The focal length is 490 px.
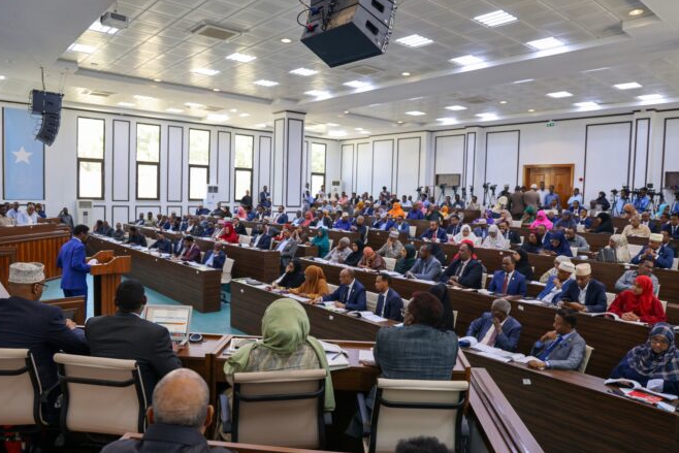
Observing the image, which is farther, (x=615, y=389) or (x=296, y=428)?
(x=615, y=389)

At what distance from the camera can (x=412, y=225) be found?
1320cm

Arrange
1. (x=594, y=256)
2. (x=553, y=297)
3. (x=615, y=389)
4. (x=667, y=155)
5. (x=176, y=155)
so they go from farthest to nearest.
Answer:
(x=176, y=155) → (x=667, y=155) → (x=594, y=256) → (x=553, y=297) → (x=615, y=389)

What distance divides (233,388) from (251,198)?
18.4 m

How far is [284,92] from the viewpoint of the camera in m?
13.7

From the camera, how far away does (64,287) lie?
6.08 metres

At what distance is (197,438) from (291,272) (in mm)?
5431

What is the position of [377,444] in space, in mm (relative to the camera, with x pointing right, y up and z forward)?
(183, -1059, 2376)

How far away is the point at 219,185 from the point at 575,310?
16911 mm

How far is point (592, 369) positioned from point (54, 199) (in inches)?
657

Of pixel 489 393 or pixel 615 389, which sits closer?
pixel 489 393

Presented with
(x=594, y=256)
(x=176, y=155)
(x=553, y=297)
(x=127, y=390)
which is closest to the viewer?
(x=127, y=390)

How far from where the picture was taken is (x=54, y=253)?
32.3ft

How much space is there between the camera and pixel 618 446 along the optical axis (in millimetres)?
3217

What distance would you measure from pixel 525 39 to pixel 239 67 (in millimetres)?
6049

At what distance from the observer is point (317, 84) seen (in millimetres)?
12553

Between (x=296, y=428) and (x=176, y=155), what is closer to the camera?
(x=296, y=428)

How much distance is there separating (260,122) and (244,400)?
17.5m

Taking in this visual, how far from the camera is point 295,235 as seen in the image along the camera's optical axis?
1065cm

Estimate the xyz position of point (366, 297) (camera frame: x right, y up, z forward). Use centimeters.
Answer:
(33, -86, 588)

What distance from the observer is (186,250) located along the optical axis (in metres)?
9.66

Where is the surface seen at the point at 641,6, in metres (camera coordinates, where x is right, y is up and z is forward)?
(4.29, 3.13, 6.98)

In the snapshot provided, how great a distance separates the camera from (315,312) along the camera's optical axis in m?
5.77
